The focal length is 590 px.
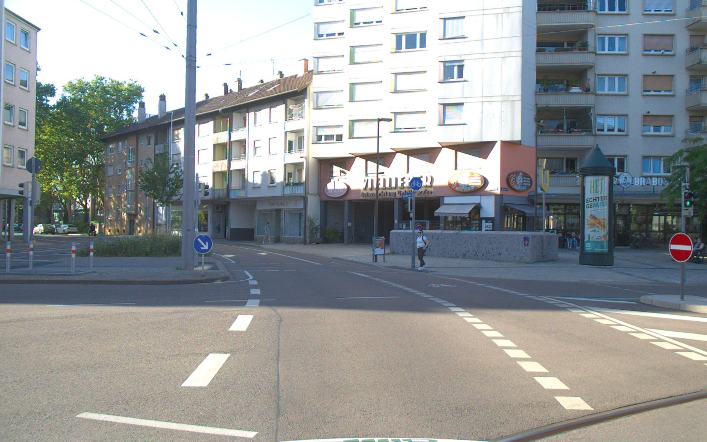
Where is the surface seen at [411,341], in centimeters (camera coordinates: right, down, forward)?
(76, 170, 856)

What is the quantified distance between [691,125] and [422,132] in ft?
63.3

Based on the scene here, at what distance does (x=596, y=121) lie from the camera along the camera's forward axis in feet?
140

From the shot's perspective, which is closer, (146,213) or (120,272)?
(120,272)

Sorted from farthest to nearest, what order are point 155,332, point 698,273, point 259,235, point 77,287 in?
point 259,235, point 698,273, point 77,287, point 155,332

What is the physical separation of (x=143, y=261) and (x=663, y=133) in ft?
118

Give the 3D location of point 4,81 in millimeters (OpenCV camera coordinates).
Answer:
(-24428, -8912, 40984)

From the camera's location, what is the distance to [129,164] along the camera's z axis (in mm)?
77285

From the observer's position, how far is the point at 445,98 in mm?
40022

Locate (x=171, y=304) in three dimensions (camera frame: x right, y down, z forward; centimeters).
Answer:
(-405, 179, 1279)

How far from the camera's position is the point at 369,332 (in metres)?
9.26

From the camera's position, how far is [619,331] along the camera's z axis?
9724 mm

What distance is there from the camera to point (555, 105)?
1646 inches

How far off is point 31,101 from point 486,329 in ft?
148

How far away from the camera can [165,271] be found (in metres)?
24.1

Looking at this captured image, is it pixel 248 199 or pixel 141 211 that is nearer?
pixel 248 199

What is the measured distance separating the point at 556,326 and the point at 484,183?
29.9 metres

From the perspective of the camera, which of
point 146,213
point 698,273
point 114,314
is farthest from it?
point 146,213

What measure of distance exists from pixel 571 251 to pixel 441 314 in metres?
32.8

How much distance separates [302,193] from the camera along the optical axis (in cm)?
5157

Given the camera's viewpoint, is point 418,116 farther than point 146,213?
No

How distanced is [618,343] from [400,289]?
9304 mm

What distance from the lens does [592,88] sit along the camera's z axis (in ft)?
140
